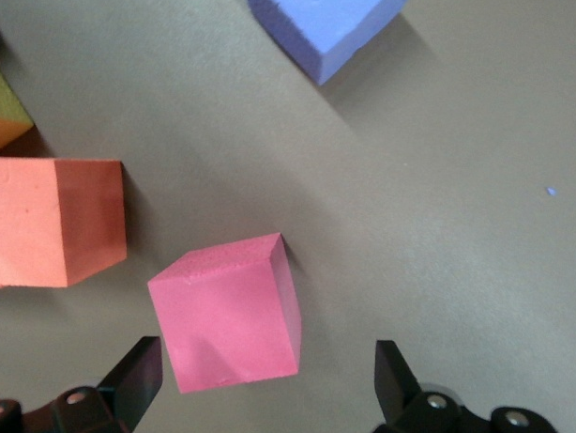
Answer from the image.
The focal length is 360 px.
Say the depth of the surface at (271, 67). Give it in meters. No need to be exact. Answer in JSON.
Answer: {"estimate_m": 0.21}
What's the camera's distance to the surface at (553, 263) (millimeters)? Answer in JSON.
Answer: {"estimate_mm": 215}
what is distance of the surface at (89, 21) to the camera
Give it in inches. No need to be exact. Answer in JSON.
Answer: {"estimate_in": 8}
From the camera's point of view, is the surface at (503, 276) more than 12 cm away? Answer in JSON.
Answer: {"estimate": true}
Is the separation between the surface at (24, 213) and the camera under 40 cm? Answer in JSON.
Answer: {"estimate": true}
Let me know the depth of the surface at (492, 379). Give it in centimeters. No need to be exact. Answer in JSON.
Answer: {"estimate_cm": 23}
